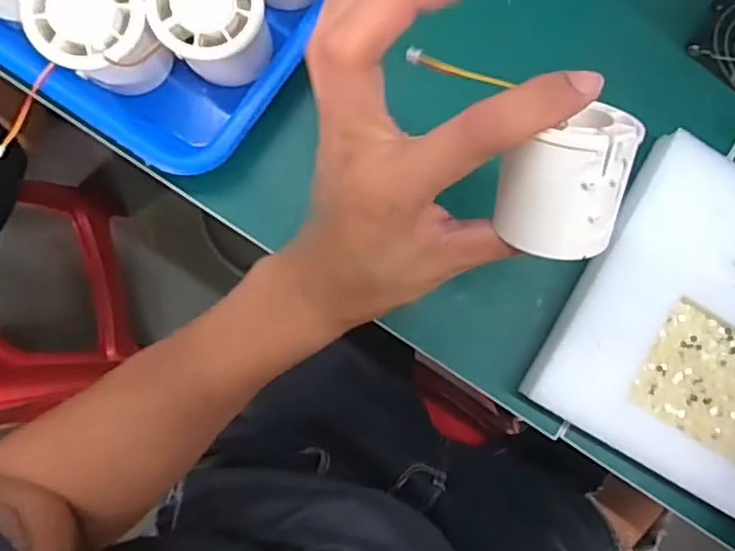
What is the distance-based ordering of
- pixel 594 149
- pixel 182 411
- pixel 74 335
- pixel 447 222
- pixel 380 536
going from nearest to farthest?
pixel 594 149 → pixel 447 222 → pixel 182 411 → pixel 380 536 → pixel 74 335

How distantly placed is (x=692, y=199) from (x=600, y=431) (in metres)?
0.15

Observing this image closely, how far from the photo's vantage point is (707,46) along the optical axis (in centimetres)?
36.8

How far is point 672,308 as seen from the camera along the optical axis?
0.36 metres

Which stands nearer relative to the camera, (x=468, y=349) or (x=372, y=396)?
(x=468, y=349)

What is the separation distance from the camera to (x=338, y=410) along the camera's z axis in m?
0.55

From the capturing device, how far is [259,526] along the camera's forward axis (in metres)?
0.47

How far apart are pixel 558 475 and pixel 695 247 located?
11.98 inches

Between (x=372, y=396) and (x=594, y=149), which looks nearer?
(x=594, y=149)

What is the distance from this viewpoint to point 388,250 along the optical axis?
26.2cm

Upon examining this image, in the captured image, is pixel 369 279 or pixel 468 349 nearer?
pixel 369 279

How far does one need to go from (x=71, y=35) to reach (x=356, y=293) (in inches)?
7.75

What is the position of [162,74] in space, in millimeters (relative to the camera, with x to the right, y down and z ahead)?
(-115, -117, 392)

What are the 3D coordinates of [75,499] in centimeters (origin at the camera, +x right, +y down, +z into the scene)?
(-14.9, 11.8, 36.7)

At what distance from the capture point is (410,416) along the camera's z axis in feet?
1.85

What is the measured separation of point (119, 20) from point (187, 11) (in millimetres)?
33

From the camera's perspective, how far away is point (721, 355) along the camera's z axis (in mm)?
358

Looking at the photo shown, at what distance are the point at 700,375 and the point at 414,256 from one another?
8.55 inches

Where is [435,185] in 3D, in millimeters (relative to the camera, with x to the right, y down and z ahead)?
(27, -34, 235)

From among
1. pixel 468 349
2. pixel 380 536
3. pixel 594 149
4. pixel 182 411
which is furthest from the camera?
pixel 380 536

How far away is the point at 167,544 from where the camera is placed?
0.43 meters

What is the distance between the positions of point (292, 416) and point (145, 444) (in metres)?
0.23

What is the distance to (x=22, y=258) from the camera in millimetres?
1179
